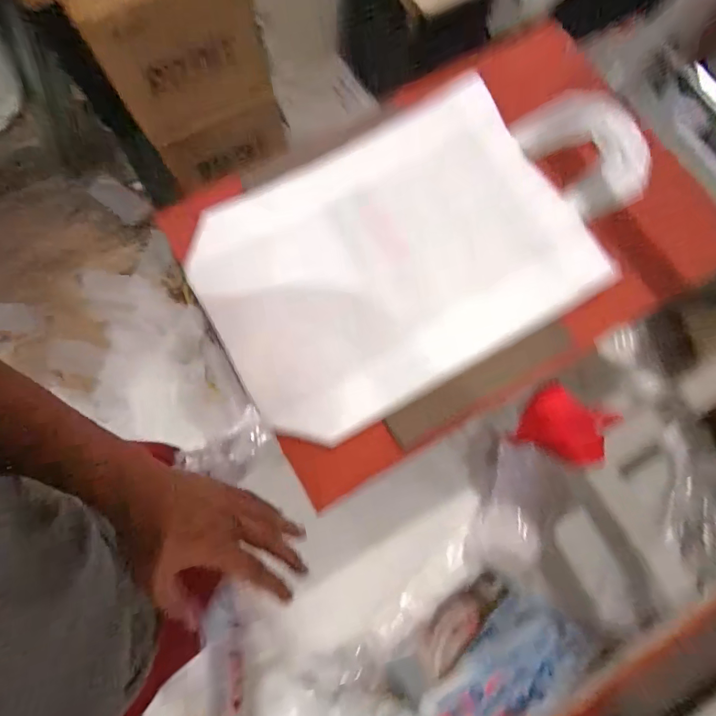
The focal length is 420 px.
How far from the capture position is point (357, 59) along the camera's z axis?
153.1 cm

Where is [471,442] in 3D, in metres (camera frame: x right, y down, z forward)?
(0.204, 0.150, 0.750)

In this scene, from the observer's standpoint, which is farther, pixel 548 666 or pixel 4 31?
pixel 4 31

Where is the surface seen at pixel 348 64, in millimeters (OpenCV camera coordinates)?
(-36, -1097, 1564)

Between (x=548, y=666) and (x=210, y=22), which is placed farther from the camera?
(x=210, y=22)

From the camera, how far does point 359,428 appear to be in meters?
0.44

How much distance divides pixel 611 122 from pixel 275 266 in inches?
17.34

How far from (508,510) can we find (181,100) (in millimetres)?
1241

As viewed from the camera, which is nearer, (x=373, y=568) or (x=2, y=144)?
(x=373, y=568)

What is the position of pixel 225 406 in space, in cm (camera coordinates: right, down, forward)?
(-45.4, 16.8, 143.7)

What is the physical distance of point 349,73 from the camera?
158.8 cm

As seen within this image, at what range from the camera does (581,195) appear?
1.719 ft

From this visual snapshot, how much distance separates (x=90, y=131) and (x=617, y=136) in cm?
164.1

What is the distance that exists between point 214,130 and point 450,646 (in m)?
1.38

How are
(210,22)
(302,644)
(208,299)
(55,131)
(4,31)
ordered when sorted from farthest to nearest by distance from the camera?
(55,131), (4,31), (210,22), (302,644), (208,299)

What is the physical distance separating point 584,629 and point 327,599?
429mm

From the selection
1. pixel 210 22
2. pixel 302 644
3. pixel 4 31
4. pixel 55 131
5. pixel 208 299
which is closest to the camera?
pixel 208 299

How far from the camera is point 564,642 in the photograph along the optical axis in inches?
27.21

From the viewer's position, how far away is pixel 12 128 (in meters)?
1.48

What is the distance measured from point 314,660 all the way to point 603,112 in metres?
1.48

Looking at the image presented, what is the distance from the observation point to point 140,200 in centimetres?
154.5

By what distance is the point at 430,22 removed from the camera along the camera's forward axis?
1269 millimetres

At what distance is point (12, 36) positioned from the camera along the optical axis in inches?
45.39
